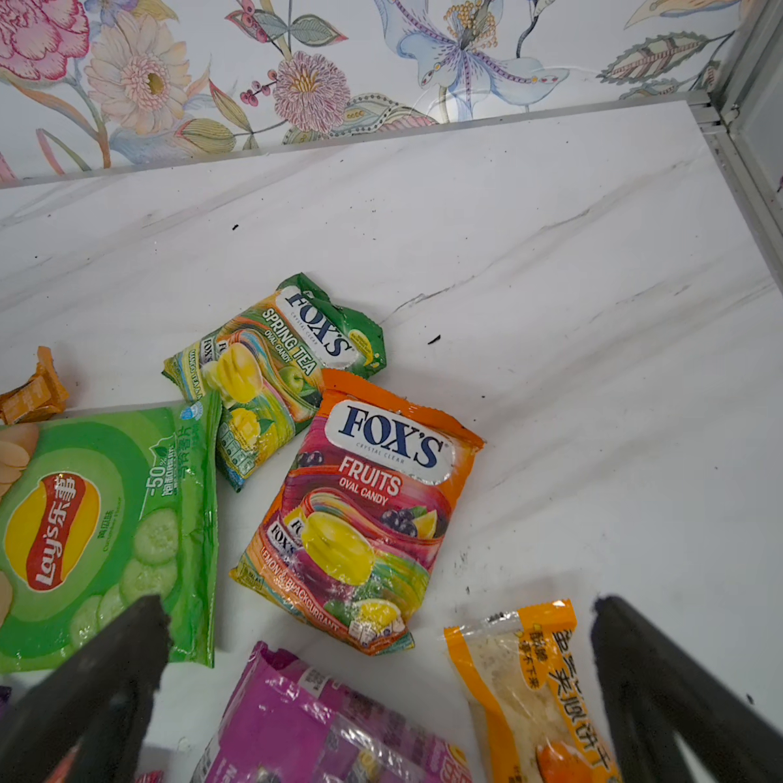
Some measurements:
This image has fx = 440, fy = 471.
Q: Would the green packet located at 88,528 need a longer hook than the purple packet located at 301,729 to pull it in to the camera?
A: yes
Q: To wedge a folded napkin into the gap between the orange packet located at 510,654 and the purple packet located at 301,729, which side of the purple packet located at 301,729 should it go against, from the camera's view: left or right?
A: right
Q: In a mirrored copy of this image, which would be further left, the green packet located at 88,528 or the purple packet located at 301,729?
A: the purple packet
Q: If the green packet located at 88,528 and the orange packet located at 510,654 were packed in a box in reverse order from how the photo shows them, which side would the orange packet located at 510,654 be on, left or right?
A: left
Q: If the purple packet located at 301,729 gets picked up only if it is not closer to the camera than the green packet located at 88,528, does the purple packet located at 301,729 get picked up?
A: no
